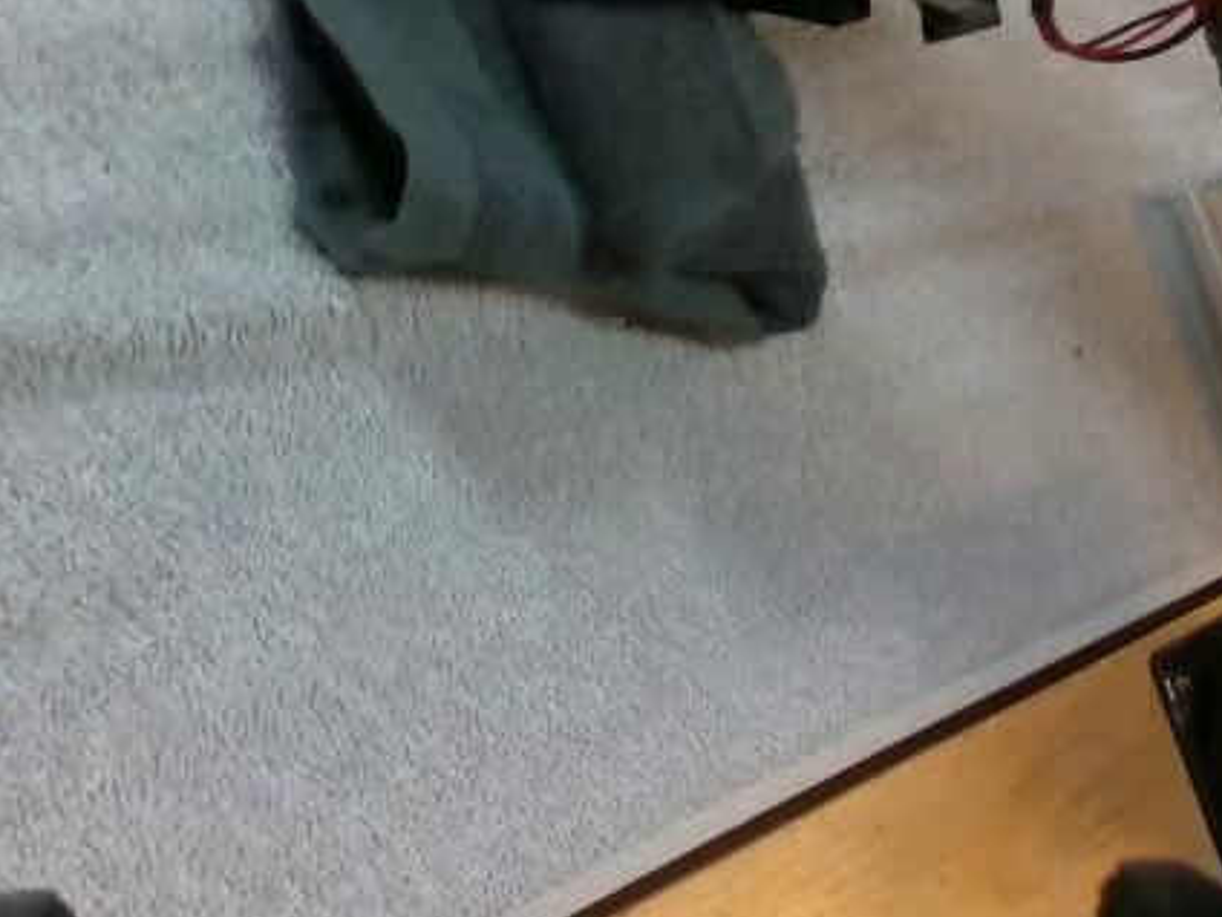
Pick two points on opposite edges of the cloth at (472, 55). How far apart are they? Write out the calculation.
True size ≈ 9.7 cm
Edge pixels: (287, 86), (728, 14)
Apparent size = √((728 - 287)² + (86 - 14)²) = 447 px
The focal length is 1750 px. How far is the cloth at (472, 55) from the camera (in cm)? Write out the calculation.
Depth = focal length · true size / apparent size = 1750 · 9.7 / 447 = 38.0 cm
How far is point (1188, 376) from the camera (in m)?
0.58
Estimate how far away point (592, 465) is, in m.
0.41
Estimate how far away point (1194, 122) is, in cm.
62.3
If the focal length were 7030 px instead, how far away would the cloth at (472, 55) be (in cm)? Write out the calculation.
Depth = focal length · true size / apparent size = 7030 · 9.7 / 447 = 152.6 cm
